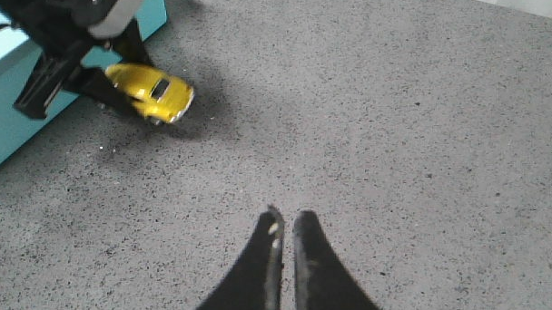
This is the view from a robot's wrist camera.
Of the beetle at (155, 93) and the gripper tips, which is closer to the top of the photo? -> The beetle at (155, 93) is nearer the top of the photo than the gripper tips.
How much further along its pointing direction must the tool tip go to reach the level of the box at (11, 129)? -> The forward offset of the box at (11, 129) from the gripper's fingertips along the approach axis is 0.309 m.
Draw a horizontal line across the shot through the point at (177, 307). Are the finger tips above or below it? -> In the shot, the finger tips are above the point at (177, 307).
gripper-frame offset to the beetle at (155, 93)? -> The fingertips will meet the beetle at (155, 93) after a gripper-frame move of 0.117 m left, 0.049 m down and 0.301 m forward.
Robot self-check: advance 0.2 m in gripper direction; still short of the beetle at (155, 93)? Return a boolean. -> True
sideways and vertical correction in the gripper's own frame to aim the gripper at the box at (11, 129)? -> Aligning the claw with the box at (11, 129) in the end effector's frame takes 0.262 m left and 0.087 m down.
